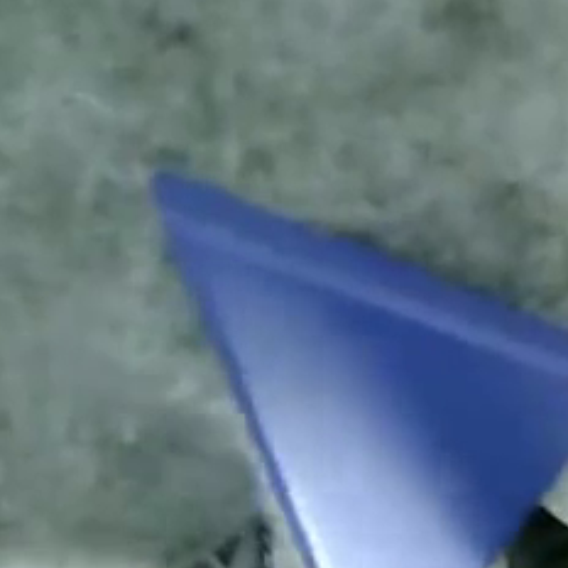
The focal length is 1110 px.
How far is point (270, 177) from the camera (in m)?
0.102
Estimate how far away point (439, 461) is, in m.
0.109
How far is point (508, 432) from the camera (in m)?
0.108
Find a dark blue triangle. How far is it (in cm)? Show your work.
Pixel: (419, 410)
Edges: (258, 442), (544, 320)
Size in the image = sqrt((544 - 258)^2 + (442 - 320)^2) = 311 px
Actual size ≈ 3.1 cm
Depth = focal length * actual size / size in the image = 1110 * 3.1 / 311 = 11.1 cm
